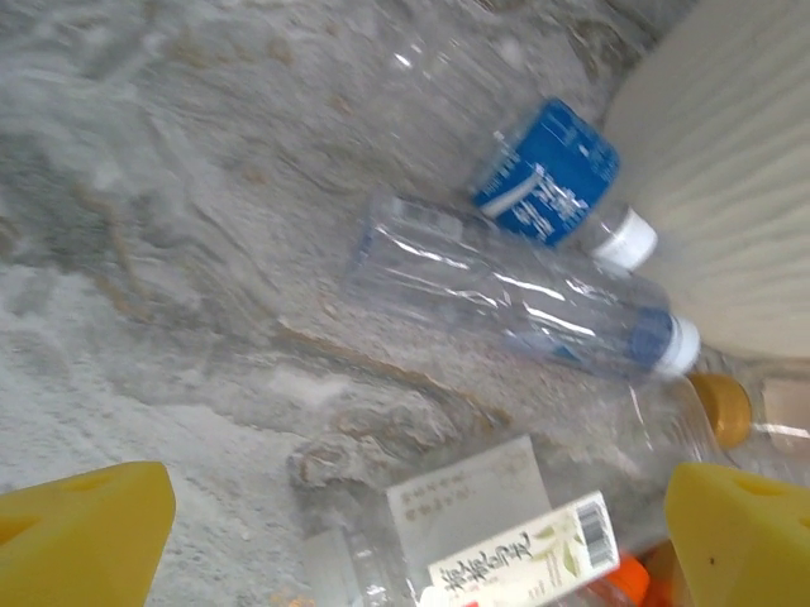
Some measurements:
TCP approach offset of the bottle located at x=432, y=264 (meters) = 0.14
